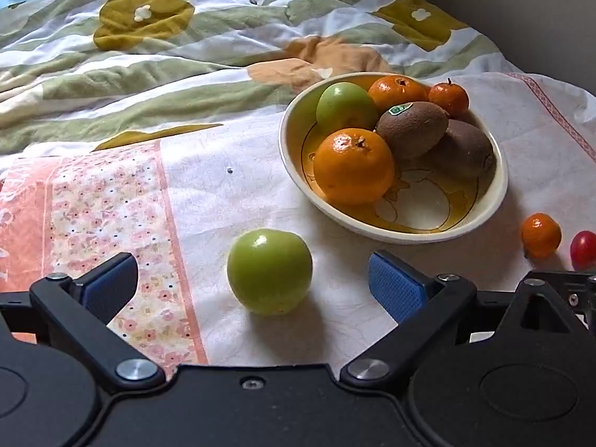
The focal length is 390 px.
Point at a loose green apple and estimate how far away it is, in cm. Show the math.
Location: (270, 271)
Endpoints: (226, 272), (312, 272)
Size in pixels = 312 - 226 = 86 px
Actual size ≈ 5.3 cm
Distance = focal length × actual size / size in pixels = 390 × 5.3 / 86 = 24.0 cm
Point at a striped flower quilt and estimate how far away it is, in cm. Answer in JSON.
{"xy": [154, 50], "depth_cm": 81.9}
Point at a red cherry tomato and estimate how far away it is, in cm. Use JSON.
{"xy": [585, 247], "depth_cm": 23.2}
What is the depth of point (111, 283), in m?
0.12
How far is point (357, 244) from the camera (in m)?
0.28
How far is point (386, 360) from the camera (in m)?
0.06
